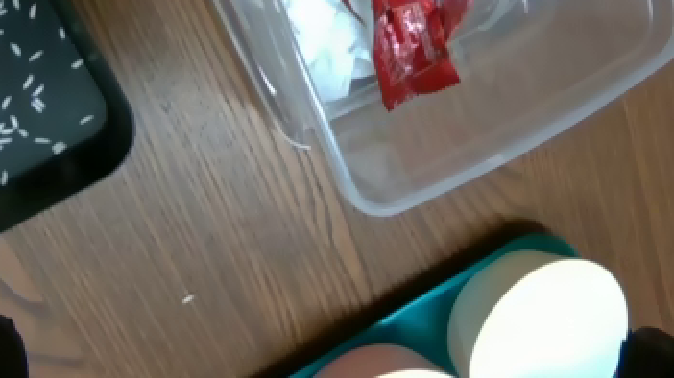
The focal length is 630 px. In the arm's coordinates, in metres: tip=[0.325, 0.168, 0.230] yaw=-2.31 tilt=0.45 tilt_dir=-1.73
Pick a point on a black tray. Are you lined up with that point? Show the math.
Black tray: pixel (72, 148)
Spot straight below the gripper: (143, 101)
Offset right in the picture ≈ -0.035 m
Offset up in the picture ≈ -0.021 m
Picture right, in the arm's axes = (cos(yaw), sin(yaw)) = (cos(-2.31), sin(-2.31)) = (-0.674, -0.739)
Picture up, in the arm's axes = (-sin(yaw), cos(yaw)) = (0.739, -0.674)
Move = offset right × picture right + offset up × picture up = -0.035 × (-0.674, -0.739) + (-0.021) × (0.739, -0.674) = (0.008, 0.040) m
Goal = tip + move = (0.325, 0.168) + (0.008, 0.040) = (0.333, 0.208) m
Length of the move = √(0.008² + 0.040²) = 0.041 m
Lined up (within 0.02 m)? 0.041 ≥ 0.02, so no
